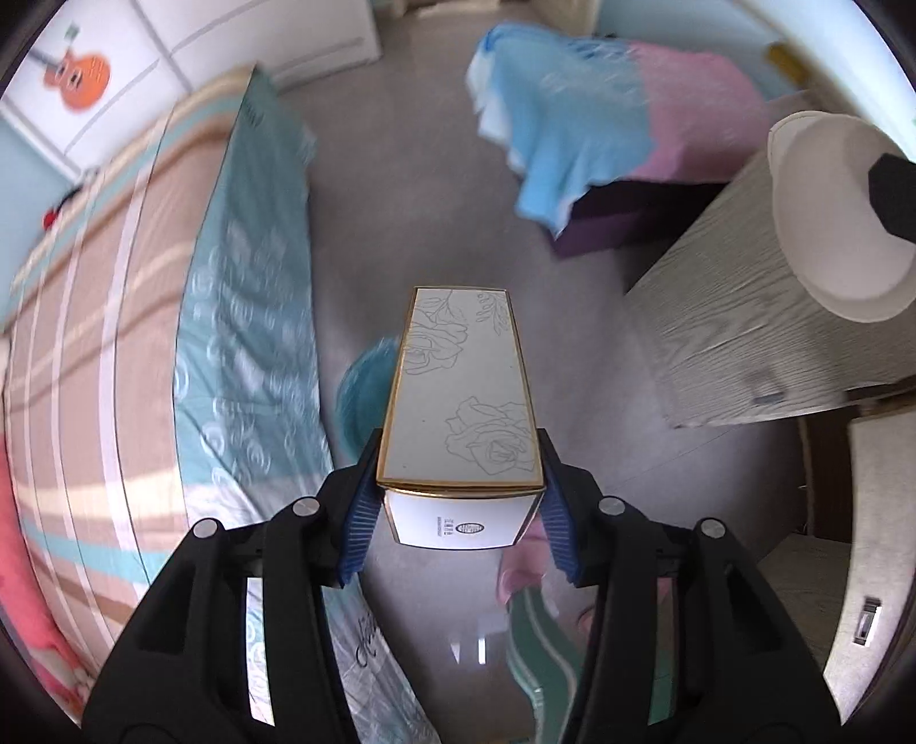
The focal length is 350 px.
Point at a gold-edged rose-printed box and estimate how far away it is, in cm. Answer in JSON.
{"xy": [459, 474], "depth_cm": 9.2}
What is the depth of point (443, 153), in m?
0.919
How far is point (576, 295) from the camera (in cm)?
81.1
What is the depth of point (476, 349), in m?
0.129
